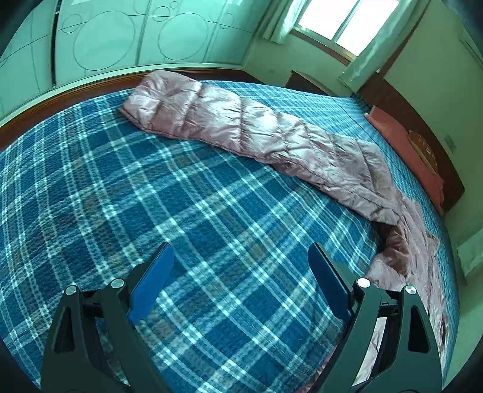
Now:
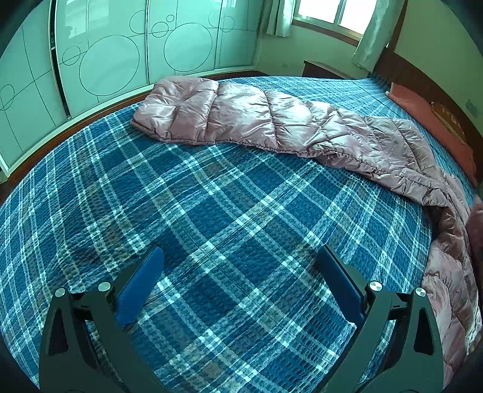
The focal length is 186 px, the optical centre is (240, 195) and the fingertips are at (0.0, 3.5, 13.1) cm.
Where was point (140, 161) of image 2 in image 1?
[121, 144]
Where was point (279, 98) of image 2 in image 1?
[252, 107]
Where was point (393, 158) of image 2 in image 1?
[349, 175]
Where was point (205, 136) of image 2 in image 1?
[180, 132]
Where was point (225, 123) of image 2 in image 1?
[198, 123]
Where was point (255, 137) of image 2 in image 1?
[221, 139]
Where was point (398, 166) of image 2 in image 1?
[351, 183]
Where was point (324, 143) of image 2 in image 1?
[281, 153]
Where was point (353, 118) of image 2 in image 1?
[318, 134]
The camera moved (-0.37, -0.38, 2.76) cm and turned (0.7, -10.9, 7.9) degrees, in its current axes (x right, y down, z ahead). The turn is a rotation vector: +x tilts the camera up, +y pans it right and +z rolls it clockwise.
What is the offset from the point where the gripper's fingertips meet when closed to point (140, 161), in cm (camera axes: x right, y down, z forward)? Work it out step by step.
Match in image 1: (121, 144)
Lens distortion: too large to triangulate
Estimated depth ≈ 13.5 cm
Right of the camera ≈ -8.2 cm
Down from the camera ≈ -2.8 cm
From the fingertips = (right, down, depth) - fingertips = (-8.2, -2.8, 13.5) - (0.0, 3.5, 13.1) = (-8.2, -6.3, 0.4) cm
Between the fingers? no
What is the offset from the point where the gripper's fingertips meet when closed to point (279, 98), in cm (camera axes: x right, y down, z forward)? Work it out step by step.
Match in image 1: (252, 107)
Lens distortion: too large to triangulate
Estimated depth ≈ 20.3 cm
Right of the camera ≈ 4.9 cm
Down from the camera ≈ -11.9 cm
From the fingertips = (right, down, depth) - fingertips = (4.9, -11.9, 20.3) - (0.0, 3.5, 13.1) = (4.9, -15.4, 7.2) cm
Between the fingers? no
